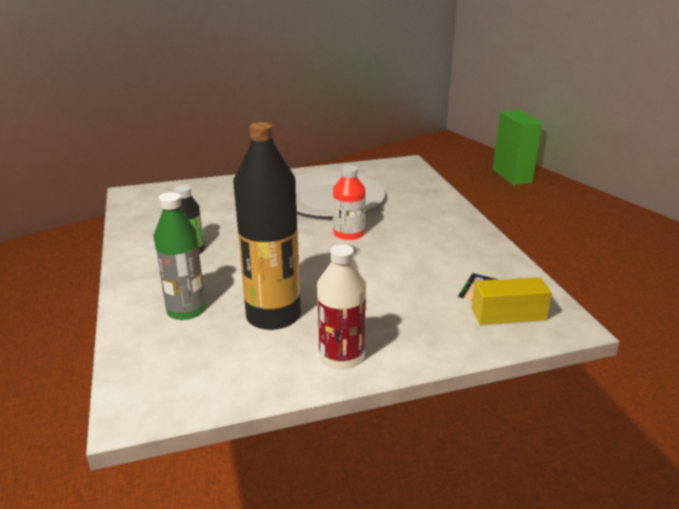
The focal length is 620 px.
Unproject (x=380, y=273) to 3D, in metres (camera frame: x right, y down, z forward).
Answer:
(0.073, 0.034, 1.103)

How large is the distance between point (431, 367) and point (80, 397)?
5.449ft

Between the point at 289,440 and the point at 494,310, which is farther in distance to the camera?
the point at 289,440

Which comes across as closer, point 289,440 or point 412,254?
point 412,254

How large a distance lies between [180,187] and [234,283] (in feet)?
0.65

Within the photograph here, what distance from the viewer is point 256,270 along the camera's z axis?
91.3cm

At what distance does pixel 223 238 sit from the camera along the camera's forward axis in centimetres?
121.8

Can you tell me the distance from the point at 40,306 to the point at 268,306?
6.680ft

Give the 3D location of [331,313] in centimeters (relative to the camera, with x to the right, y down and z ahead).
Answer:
(-1.1, 8.0, 83.8)

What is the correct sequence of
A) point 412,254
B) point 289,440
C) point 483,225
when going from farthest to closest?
point 289,440 → point 483,225 → point 412,254

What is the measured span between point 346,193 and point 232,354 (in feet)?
1.31

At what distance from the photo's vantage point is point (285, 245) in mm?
899

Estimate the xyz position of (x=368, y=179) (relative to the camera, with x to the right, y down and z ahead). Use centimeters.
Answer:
(6.6, -17.2, 142.7)

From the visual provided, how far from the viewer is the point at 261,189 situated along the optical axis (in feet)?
2.78

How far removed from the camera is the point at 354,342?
86.5 centimetres

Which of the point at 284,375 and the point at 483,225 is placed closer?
the point at 284,375

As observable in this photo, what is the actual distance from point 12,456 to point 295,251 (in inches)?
59.59

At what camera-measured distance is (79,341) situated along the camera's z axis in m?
2.43

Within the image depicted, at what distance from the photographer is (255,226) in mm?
875

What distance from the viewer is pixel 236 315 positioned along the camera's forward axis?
3.269 ft

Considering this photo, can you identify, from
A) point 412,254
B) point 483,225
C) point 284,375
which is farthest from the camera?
point 483,225

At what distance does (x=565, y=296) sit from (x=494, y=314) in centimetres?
16.3

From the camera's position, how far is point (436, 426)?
2029 mm
